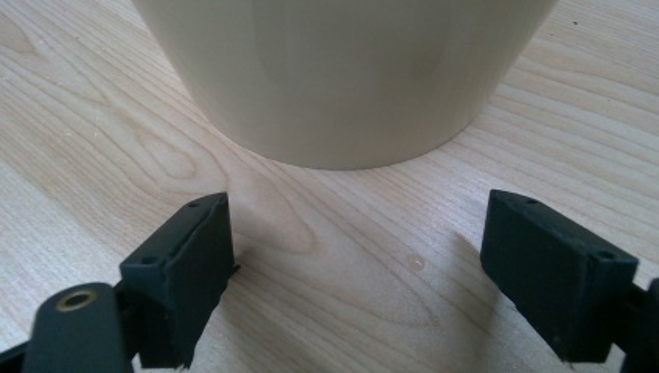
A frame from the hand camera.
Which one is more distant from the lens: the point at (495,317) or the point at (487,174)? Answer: point at (487,174)
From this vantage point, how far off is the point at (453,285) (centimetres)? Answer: 9.8
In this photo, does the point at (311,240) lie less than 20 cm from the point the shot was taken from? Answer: yes
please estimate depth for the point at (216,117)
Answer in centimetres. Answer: 11.2
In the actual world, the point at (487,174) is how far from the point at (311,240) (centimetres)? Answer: 6.4
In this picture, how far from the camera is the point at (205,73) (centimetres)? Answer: 8.9
